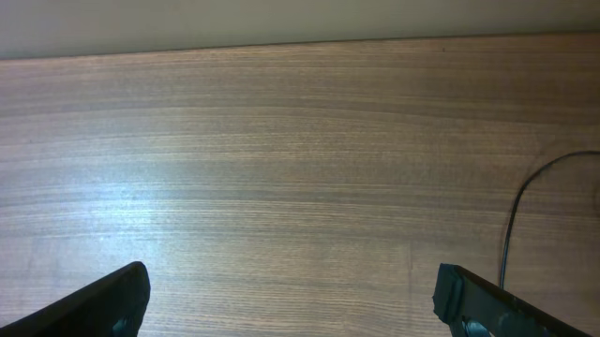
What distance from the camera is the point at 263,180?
15.62 inches

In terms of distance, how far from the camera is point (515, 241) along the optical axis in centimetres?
35.1

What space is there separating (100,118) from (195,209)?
207 mm

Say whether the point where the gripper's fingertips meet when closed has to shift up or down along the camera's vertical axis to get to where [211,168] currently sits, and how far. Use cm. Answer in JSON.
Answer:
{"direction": "up", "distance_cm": 3.5}

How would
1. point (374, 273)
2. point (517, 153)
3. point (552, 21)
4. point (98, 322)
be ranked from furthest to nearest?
point (552, 21)
point (517, 153)
point (374, 273)
point (98, 322)

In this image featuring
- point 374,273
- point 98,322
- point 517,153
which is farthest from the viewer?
point 517,153

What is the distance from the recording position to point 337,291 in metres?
0.35

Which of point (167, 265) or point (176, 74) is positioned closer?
point (167, 265)

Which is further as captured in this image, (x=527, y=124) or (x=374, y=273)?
(x=527, y=124)

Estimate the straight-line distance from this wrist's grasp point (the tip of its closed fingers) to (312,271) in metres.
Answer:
0.28

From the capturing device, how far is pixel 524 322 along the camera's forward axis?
0.204 feet

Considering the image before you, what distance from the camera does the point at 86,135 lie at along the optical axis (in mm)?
437

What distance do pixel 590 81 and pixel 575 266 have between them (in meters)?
0.24

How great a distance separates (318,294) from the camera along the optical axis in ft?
1.16

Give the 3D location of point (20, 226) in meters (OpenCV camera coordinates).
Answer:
(-0.375, 0.079, 0.408)

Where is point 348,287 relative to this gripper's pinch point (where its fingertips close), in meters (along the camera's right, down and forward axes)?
(0.060, 0.105, 0.259)

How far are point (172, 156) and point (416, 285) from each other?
1.151 ft

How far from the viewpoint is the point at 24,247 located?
0.40m

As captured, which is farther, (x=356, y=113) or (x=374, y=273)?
(x=356, y=113)

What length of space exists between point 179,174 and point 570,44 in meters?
0.56

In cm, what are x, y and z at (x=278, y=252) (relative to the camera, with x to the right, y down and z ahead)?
(-2.2, 10.3, 37.1)

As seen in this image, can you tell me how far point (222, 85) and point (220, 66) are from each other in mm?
32

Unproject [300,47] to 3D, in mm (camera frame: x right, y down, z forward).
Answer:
(5, -178, 447)

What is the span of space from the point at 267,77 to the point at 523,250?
1.279ft

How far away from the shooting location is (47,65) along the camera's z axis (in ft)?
1.57

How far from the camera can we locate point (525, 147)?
1.247 feet

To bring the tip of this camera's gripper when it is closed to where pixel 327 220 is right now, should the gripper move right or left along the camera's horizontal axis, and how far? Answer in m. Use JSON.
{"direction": "right", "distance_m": 0.038}
